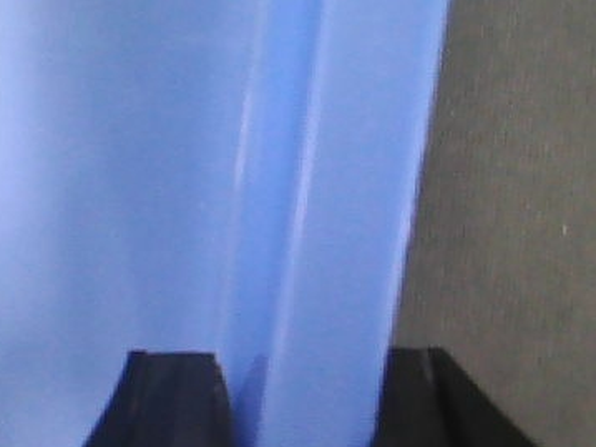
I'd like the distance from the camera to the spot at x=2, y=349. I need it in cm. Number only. 16.1
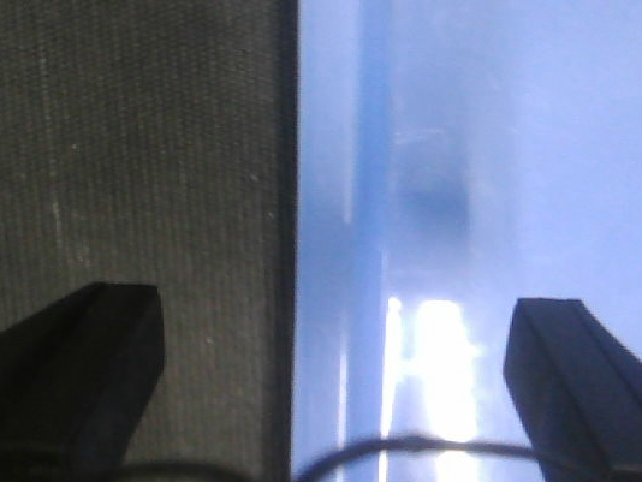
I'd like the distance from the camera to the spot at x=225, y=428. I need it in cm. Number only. 19.8
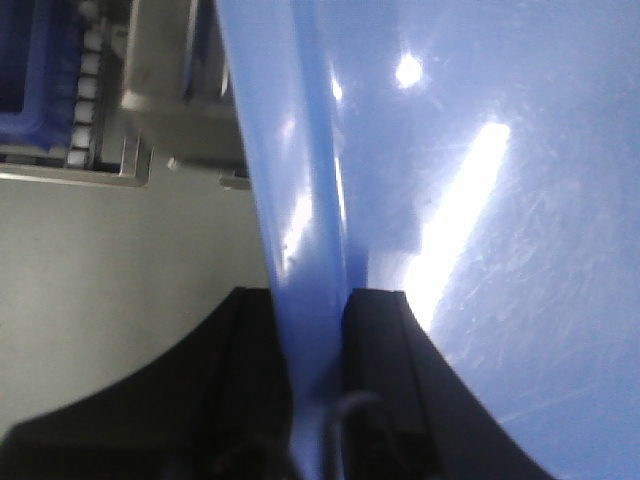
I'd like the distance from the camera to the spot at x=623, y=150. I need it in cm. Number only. 16.4
